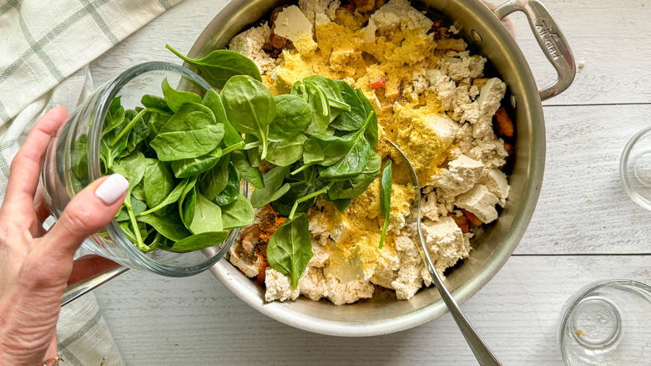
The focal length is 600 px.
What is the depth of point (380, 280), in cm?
47.4
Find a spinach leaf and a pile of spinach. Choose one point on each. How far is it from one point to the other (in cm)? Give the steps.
Spinach leaf: at (222, 66), depth ≈ 42.8 cm
Pile of spinach: at (296, 148), depth ≈ 42.0 cm
Offset in the image plane ≈ 8.0 cm
Depth offset = 42.8 − 42.0 = 0.8 cm
Distance = √(offset in the image plane² + depth offset²) = √(8.0² + 0.8²) = 8.0 cm
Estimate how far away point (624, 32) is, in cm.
52.5
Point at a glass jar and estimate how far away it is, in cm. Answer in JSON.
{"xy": [86, 167], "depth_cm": 36.7}
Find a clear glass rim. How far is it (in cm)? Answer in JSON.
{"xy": [97, 171], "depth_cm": 34.7}
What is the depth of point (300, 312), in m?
0.462
